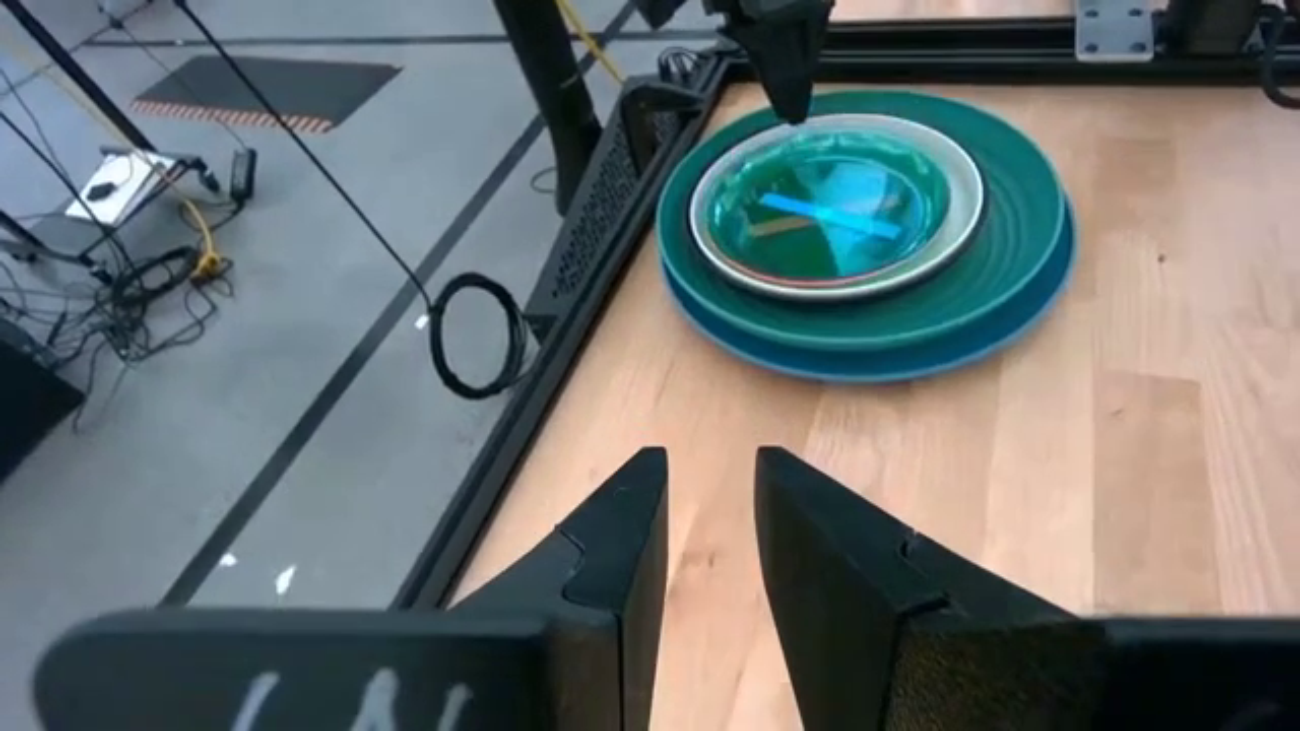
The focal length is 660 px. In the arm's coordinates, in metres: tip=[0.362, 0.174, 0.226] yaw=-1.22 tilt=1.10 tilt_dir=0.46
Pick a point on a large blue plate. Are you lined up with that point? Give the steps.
Large blue plate: pixel (854, 362)
Going straight down, the gripper lands: below the image
Gap right in the image ≈ 0.062 m
Gap up in the image ≈ 0.196 m
Image right, in the arm's axes = (cos(yaw), sin(yaw)) = (cos(-1.22), sin(-1.22)) = (0.344, -0.939)
Image up, in the arm's axes = (-sin(yaw), cos(yaw)) = (0.939, 0.344)
Move = gap right * image right + gap up * image up = 0.062 * (0.344, -0.939) + 0.196 * (0.939, 0.344) = (0.205, 0.009) m
Goal = tip + move = (0.362, 0.174) + (0.205, 0.009) = (0.567, 0.183) m
Distance to move = sqrt(0.205^2 + 0.009^2) = 0.205 m
Lined up (within 0.02 m)? 0.205 >= 0.02, so no
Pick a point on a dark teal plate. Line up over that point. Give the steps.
Dark teal plate: pixel (1026, 214)
Going straight down, the gripper lands: below the image
Gap right in the image ≈ 0.180 m
Gap up in the image ≈ 0.277 m
Image right, in the arm's axes = (cos(yaw), sin(yaw)) = (cos(-1.22), sin(-1.22)) = (0.344, -0.939)
Image up, in the arm's axes = (-sin(yaw), cos(yaw)) = (0.939, 0.344)
Move = gap right * image right + gap up * image up = 0.180 * (0.344, -0.939) + 0.277 * (0.939, 0.344) = (0.322, -0.074) m
Goal = tip + move = (0.362, 0.174) + (0.322, -0.074) = (0.684, 0.100) m
Distance to move = sqrt(0.322^2 + (-0.074)^2) = 0.330 m
Already lined up (within 0.02 m)? 0.330 >= 0.02, so no
